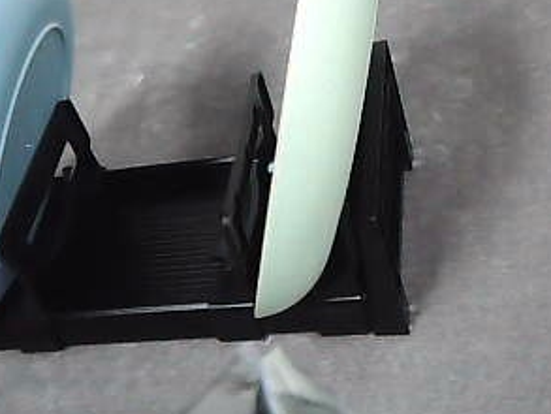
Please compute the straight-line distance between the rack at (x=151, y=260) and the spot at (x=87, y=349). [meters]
approximately 0.058 m
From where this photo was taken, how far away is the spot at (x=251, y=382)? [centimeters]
approximately 11.7 cm
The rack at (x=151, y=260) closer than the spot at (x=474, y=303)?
nope
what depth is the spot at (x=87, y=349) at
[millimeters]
approximately 434 mm
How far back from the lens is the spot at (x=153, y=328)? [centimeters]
approximately 41.9 cm
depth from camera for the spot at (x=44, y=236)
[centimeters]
approximately 45.3 cm
